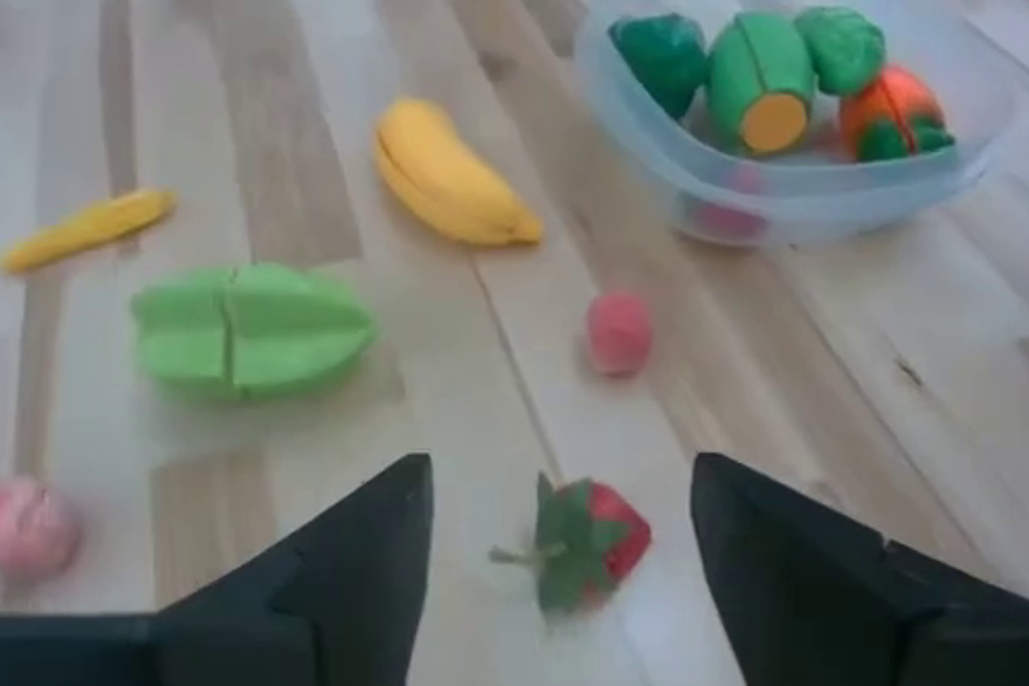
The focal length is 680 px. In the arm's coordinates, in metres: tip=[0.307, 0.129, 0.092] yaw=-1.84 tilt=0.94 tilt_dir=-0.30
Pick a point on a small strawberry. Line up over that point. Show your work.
Small strawberry: pixel (592, 534)
Going straight down, the gripper lands at: (519, 631)
Gap right in the image ≈ 0.019 m
Gap up in the image ≈ 0.021 m
Image right, in the arm's axes = (cos(yaw), sin(yaw)) = (cos(-1.84), sin(-1.84)) = (-0.266, -0.964)
Image up, in the arm's axes = (-sin(yaw), cos(yaw)) = (0.964, -0.266)
Move = gap right · image right + gap up · image up = 0.019 · (-0.266, -0.964) + 0.021 · (0.964, -0.266) = (0.015, -0.024) m
New position = tip + move = (0.307, 0.129) + (0.015, -0.024) = (0.322, 0.105) m
Distance to move = √(0.015² + (-0.024)²) = 0.028 m
Lined up already (within 0.02 m)? 0.028 ≥ 0.02, so no
